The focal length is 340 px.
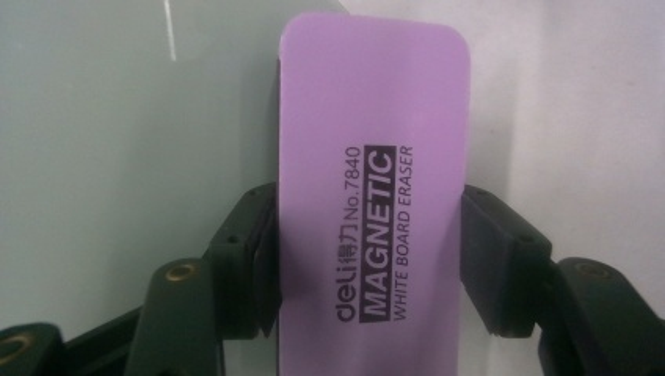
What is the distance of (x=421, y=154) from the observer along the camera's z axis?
0.082m

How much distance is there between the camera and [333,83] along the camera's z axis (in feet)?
0.256

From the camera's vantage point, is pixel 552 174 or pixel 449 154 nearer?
pixel 449 154

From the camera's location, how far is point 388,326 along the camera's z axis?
0.267 feet

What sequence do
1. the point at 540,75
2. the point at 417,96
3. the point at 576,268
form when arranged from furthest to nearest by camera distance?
the point at 540,75 → the point at 417,96 → the point at 576,268

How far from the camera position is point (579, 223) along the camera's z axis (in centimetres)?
13.6

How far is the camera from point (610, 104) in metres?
0.144

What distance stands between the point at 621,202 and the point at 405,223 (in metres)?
0.110

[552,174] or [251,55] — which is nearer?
[251,55]

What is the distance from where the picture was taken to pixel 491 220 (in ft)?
0.235

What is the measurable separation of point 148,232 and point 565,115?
168mm

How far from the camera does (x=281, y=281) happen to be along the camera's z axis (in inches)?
3.07

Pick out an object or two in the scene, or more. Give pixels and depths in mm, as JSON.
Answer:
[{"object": "purple eraser", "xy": [369, 188], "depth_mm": 80}]

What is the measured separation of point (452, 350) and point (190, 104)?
9.4 cm

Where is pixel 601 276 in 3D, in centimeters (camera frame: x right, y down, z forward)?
(4.8, 1.6, 6.0)

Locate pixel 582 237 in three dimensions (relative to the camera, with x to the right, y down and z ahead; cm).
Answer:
(10.0, 2.0, 13.5)

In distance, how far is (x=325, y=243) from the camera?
78mm
